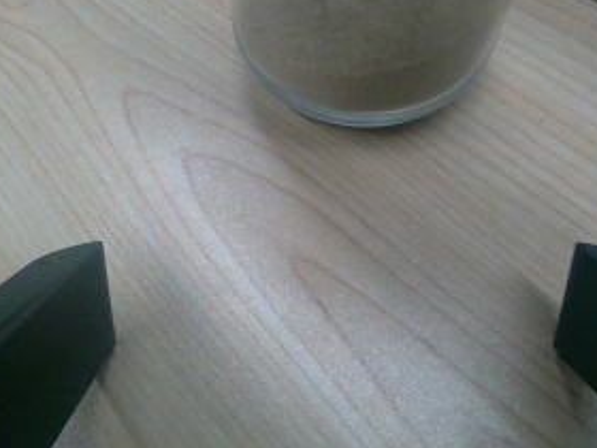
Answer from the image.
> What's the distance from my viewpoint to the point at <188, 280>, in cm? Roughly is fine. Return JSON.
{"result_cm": 10}
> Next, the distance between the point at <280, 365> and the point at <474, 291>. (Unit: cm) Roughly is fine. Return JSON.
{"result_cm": 4}
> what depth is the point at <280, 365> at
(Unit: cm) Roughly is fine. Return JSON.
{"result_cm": 9}
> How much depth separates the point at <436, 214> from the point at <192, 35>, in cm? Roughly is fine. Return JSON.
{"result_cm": 3}
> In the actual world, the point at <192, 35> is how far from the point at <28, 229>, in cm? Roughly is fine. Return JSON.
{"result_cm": 7}
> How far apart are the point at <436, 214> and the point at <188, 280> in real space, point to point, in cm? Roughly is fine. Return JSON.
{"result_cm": 6}
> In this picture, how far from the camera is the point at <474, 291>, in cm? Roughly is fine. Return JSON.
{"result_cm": 10}
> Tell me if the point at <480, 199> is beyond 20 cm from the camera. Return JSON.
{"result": false}
